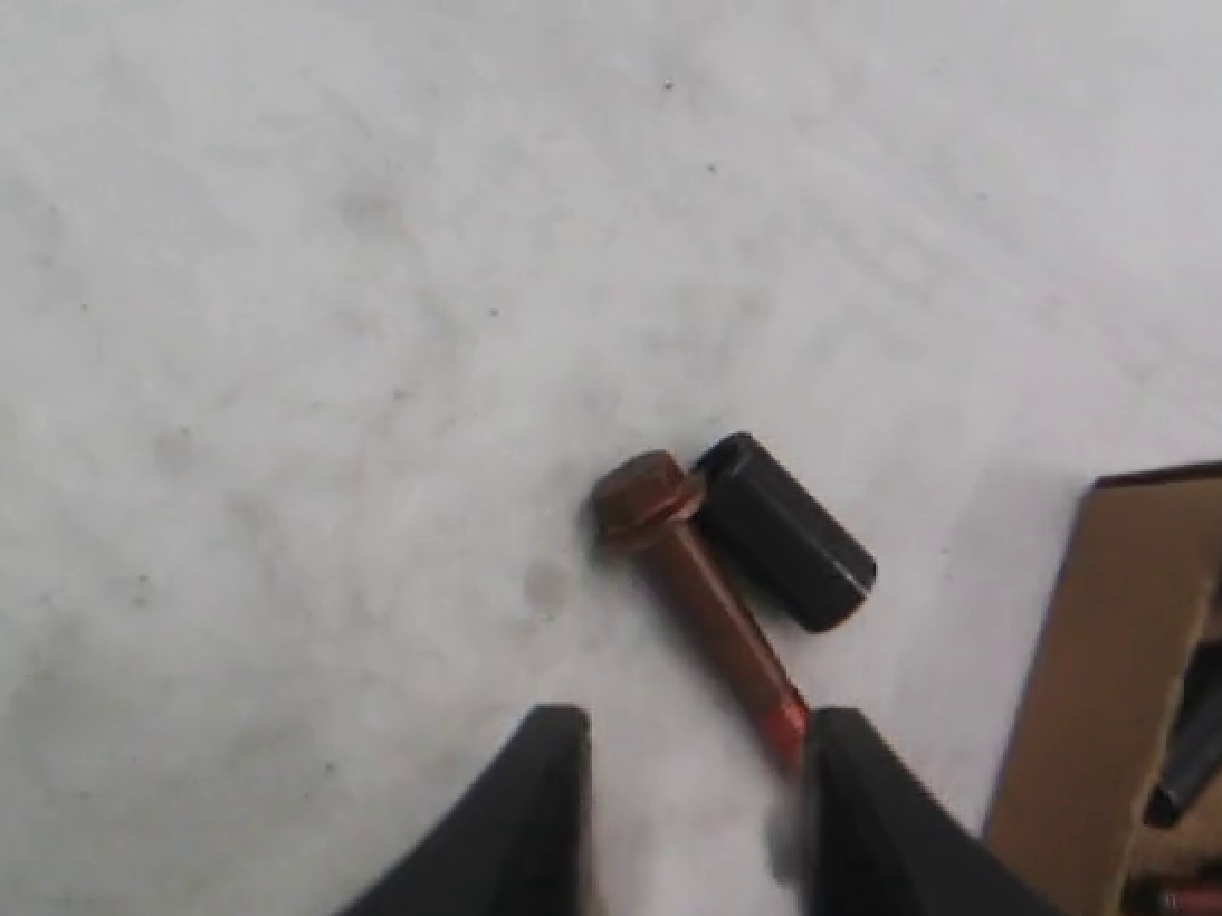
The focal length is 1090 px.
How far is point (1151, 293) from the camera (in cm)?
24.9
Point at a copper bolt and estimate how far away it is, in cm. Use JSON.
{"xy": [698, 586], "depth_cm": 17.8}
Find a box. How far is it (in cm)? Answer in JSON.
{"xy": [1115, 649], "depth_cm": 20.5}
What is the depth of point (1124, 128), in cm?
25.1
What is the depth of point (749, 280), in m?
0.201
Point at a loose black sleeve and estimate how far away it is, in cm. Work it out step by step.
Location: (785, 530)
Endpoints: (701, 458), (855, 611)
Apparent span = √((855 - 701)² + (611 - 458)²) = 217 px
Real span ≈ 3.7 cm
Distance = focal length · real span / apparent span = 1090 · 3.7 / 217 = 18.6 cm
